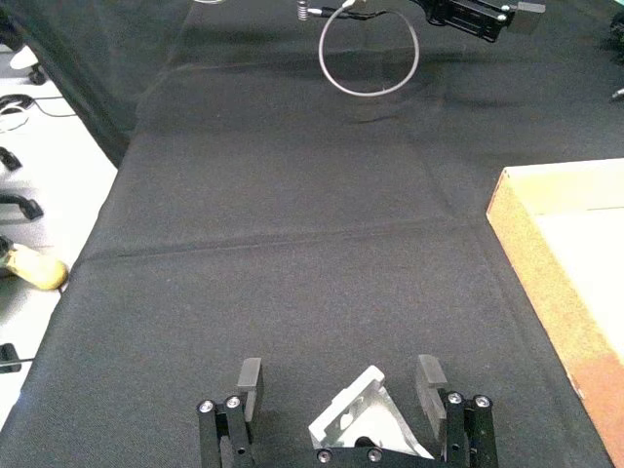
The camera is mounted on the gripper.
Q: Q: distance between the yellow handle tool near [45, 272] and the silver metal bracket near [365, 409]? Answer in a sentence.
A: They're about 120.5 centimeters apart.
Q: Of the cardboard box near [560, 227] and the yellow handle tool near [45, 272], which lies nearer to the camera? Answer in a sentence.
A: The nearer one is the cardboard box.
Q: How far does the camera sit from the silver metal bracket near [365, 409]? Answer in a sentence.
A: It's about 16.7 centimeters away.
